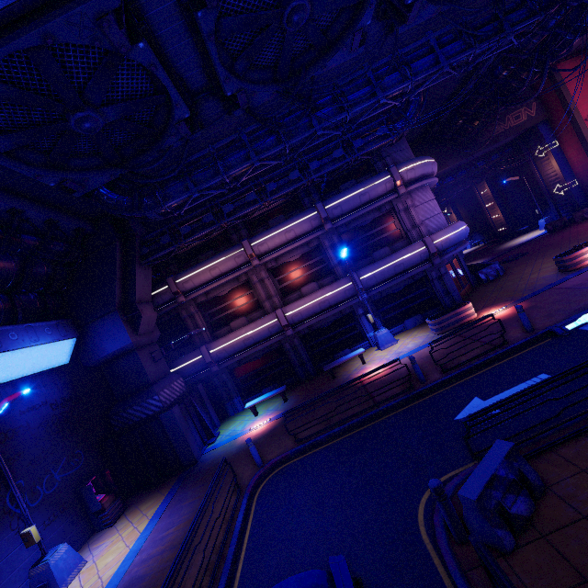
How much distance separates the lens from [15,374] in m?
11.6

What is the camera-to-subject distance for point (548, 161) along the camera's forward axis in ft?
88.2

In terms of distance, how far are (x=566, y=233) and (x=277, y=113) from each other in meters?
25.4

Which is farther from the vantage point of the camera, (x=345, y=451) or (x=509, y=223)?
(x=509, y=223)

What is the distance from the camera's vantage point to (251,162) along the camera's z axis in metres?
10.6

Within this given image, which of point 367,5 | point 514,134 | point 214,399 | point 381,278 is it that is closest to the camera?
point 367,5

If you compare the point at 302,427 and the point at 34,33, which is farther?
the point at 302,427

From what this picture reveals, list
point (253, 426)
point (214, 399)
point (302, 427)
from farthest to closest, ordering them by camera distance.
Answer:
point (214, 399) → point (253, 426) → point (302, 427)

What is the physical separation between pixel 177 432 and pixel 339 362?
28.4 ft

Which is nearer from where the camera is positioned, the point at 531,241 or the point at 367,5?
the point at 367,5

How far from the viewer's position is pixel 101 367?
16.2 meters

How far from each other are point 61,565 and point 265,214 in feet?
57.8

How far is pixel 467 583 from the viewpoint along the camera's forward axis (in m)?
4.42

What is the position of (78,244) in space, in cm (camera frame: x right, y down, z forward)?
(-999, -228, 1363)

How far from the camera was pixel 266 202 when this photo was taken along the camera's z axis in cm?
1523

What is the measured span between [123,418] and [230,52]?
1575cm

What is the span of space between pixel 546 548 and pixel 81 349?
57.3ft

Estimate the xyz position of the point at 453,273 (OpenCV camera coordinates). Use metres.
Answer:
(10.50, -1.36, 19.38)

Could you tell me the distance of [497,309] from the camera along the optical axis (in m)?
14.6

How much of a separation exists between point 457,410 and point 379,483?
3317 mm

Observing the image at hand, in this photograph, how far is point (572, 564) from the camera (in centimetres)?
407

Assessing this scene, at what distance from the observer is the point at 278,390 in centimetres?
1606

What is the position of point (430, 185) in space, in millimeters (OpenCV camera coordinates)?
(9209, -7348, 19844)
